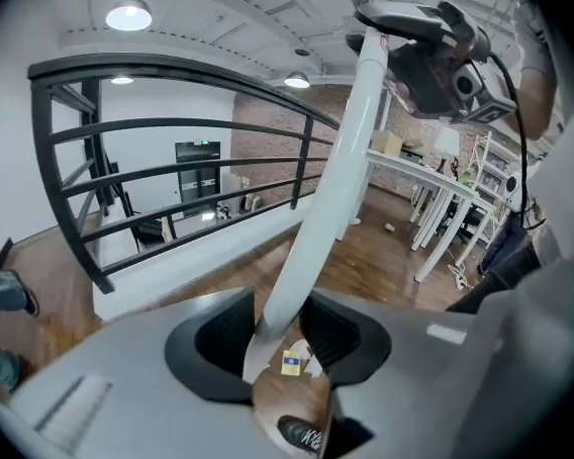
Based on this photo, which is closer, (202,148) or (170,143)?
(170,143)

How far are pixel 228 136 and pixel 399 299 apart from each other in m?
7.278

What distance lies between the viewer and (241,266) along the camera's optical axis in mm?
881

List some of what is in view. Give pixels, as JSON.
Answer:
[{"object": "small yellow box", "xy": [293, 363]}, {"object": "long white pole", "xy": [338, 173]}]

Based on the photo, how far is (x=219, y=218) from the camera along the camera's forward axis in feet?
19.210

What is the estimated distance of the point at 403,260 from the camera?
1.204 meters

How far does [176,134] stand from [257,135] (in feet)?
9.574

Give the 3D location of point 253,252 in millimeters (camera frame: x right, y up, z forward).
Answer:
(-225, -155, 1003)

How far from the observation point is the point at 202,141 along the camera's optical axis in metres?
4.796

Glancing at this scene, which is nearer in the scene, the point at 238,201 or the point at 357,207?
the point at 357,207

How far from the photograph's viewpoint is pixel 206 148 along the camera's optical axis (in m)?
5.108

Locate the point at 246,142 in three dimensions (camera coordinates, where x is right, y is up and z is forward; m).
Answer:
(-1.588, 3.452, 5.303)

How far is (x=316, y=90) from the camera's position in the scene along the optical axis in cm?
317.4

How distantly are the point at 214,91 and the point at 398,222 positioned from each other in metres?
6.816

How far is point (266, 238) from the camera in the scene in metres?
1.125

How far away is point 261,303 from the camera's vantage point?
71.2 centimetres

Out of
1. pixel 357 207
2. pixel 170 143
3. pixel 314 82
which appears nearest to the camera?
pixel 357 207

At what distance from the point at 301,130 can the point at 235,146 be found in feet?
10.644
